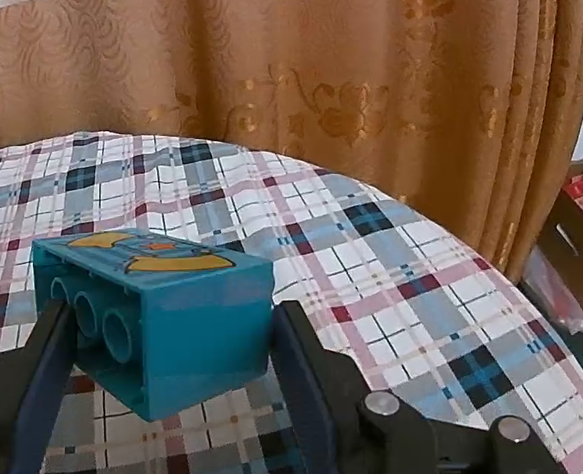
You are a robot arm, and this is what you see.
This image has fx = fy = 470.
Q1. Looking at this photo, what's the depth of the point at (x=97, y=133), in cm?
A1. 34.1 cm

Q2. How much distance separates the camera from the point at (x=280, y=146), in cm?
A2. 55.6 cm

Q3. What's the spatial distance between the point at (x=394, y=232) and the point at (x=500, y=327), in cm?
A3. 8.0 cm

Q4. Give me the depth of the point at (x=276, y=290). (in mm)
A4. 223 mm

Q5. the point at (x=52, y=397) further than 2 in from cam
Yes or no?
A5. yes

